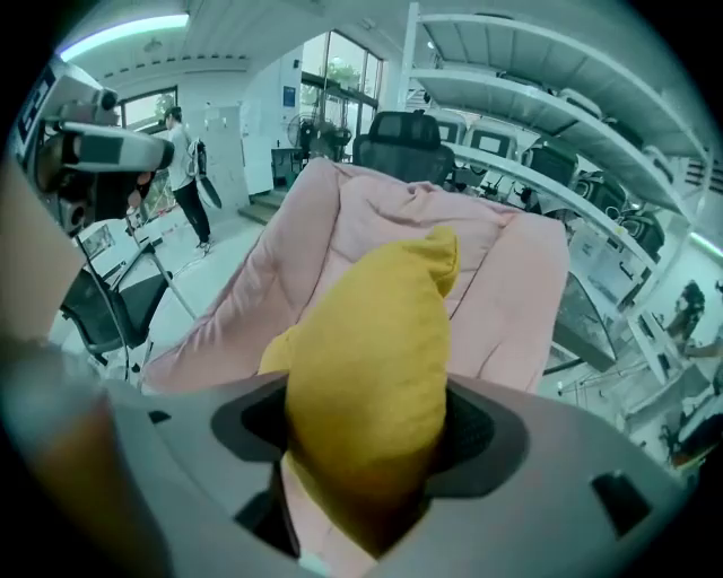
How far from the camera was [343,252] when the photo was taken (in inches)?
16.95

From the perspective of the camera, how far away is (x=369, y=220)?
0.372 meters

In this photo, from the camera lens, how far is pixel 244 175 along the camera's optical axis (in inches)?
92.68

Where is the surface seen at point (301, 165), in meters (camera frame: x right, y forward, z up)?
(-1.511, 3.350, 2.873)

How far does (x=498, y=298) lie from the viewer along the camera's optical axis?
0.256 metres

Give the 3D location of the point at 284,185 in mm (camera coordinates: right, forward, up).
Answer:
(-1805, 3240, 2269)

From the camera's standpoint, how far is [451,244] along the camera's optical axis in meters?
0.101

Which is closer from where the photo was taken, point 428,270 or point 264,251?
point 428,270

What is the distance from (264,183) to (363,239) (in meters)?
3.607

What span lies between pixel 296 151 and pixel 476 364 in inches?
181.93

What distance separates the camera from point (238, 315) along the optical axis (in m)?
0.344

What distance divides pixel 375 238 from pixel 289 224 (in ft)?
0.718

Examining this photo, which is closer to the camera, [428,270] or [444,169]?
[428,270]

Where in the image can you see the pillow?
(368,338)

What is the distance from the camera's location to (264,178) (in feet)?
8.817

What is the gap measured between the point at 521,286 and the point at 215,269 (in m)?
2.313

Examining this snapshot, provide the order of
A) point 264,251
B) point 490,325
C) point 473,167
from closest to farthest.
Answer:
1. point 490,325
2. point 264,251
3. point 473,167

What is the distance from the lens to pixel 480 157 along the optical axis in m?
0.670
